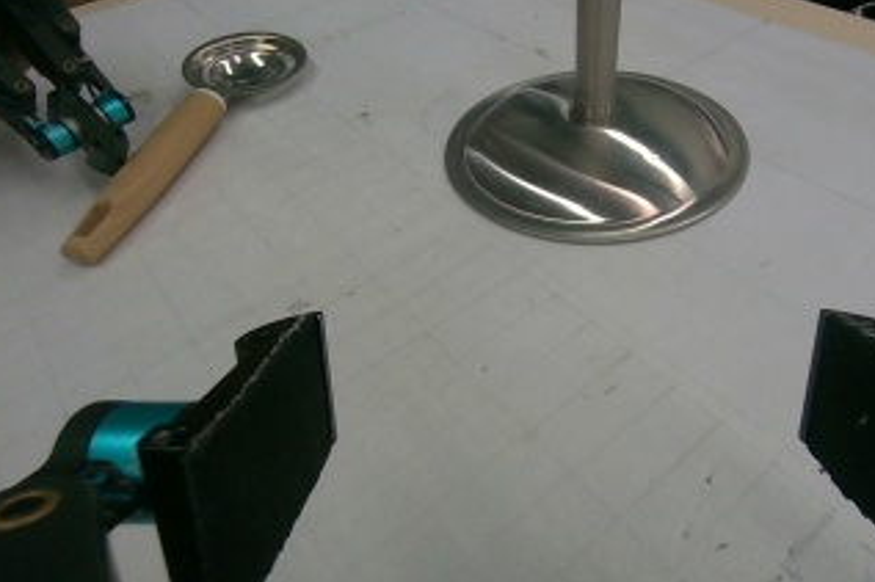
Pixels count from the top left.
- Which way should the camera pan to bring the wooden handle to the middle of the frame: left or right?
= left
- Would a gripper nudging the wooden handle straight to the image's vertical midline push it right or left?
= right
